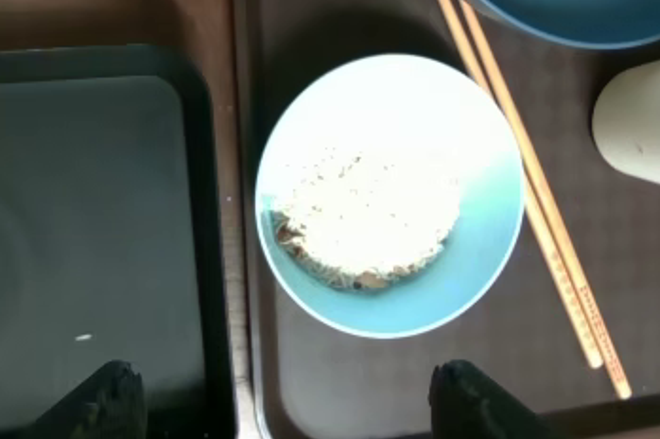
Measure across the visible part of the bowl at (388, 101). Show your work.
True size ≈ 11.9 cm
Opposite edges: (389, 55), (389, 337)
Size in the image = 337 - 55 = 282 px
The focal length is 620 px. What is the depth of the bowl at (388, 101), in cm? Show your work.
Depth = focal length * true size / size in the image = 620 * 11.9 / 282 = 26.2 cm
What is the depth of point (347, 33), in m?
0.297
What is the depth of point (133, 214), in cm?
28.3
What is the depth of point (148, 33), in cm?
27.9
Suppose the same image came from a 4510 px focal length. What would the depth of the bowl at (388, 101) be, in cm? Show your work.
Depth = focal length * true size / size in the image = 4510 * 11.9 / 282 = 190.3 cm
